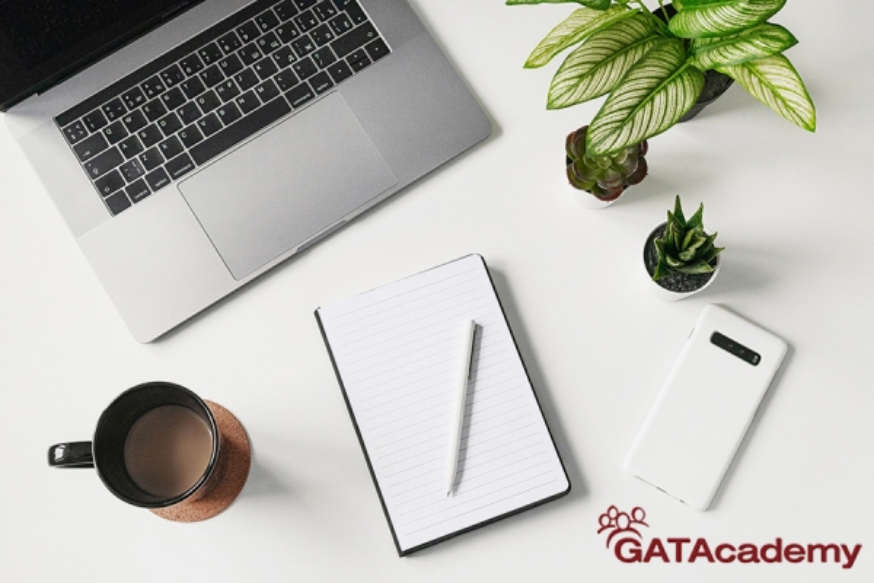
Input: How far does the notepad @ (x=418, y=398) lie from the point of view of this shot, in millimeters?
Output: 884 millimeters.
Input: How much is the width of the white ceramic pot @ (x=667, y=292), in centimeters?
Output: 6.2 centimeters.
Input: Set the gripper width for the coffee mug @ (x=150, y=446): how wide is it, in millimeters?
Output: 94 millimeters.
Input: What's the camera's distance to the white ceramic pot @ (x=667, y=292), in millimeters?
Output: 880 millimeters.
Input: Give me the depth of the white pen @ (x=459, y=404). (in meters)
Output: 0.873 meters.
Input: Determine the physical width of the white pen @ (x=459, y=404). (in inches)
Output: 0.3 inches.
